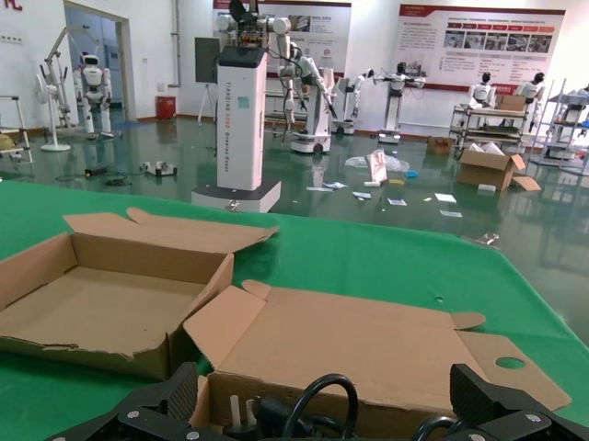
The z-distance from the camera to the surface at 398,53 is 632.1 centimeters.
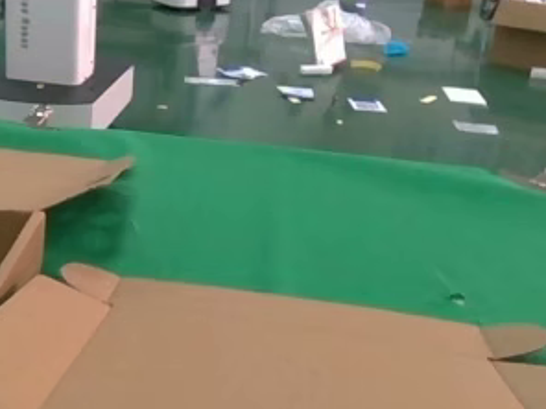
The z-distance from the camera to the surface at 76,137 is 73.9 centimeters.
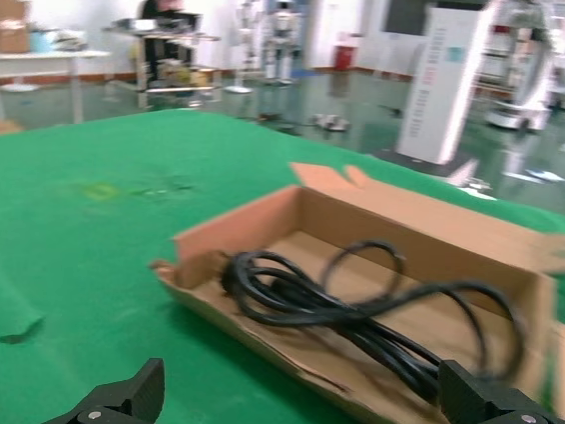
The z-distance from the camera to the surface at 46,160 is 56.1 centimeters.
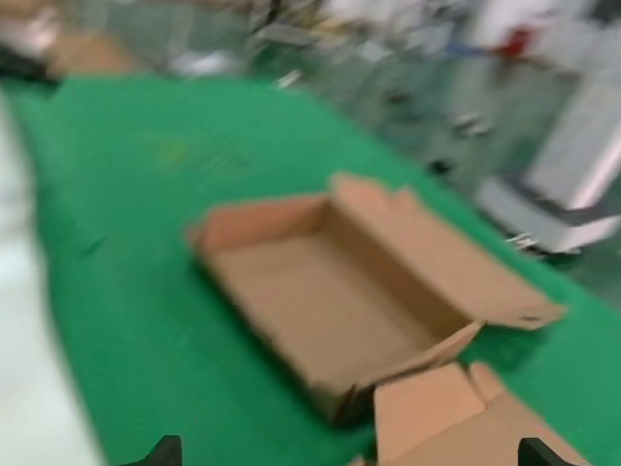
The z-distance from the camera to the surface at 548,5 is 620.1 centimeters.
